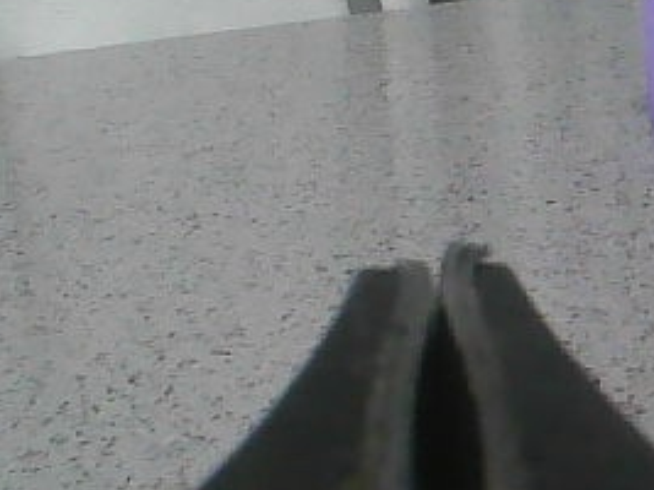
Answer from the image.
is pixel (226, 483) behind pixel (241, 23) depth-wise
Return a boolean. Answer: False
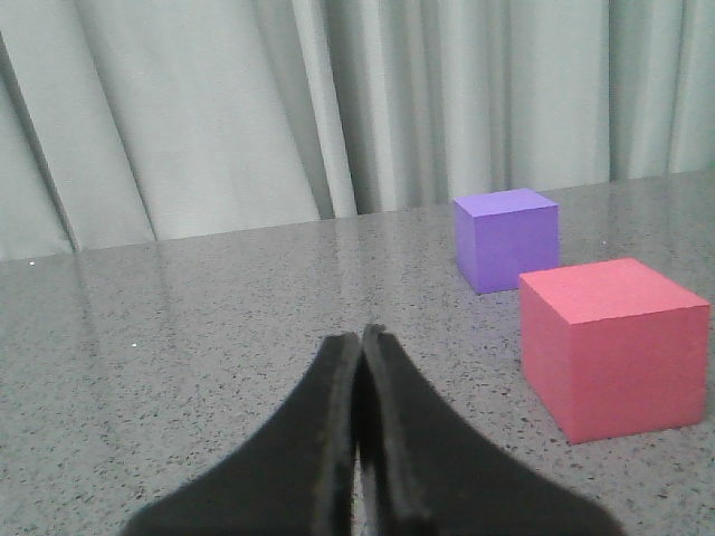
is pixel (222, 217) behind pixel (584, 437) depth-wise
Return a boolean. Answer: True
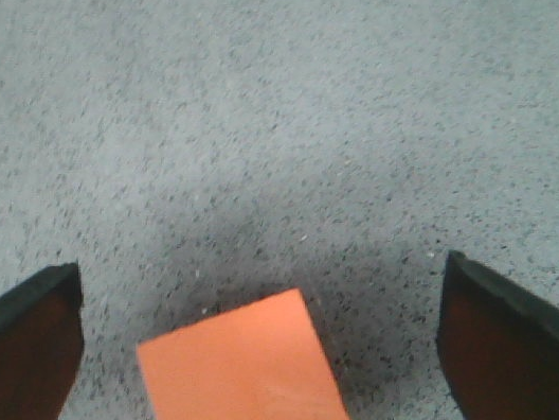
is pixel (20, 10) behind pixel (164, 405) depth-wise
Return a boolean. Answer: True
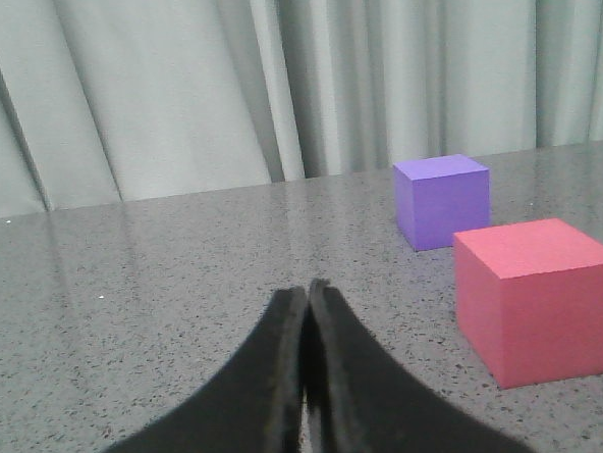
is pixel (124, 325) behind pixel (159, 77) depth-wise
Return a boolean. Answer: False
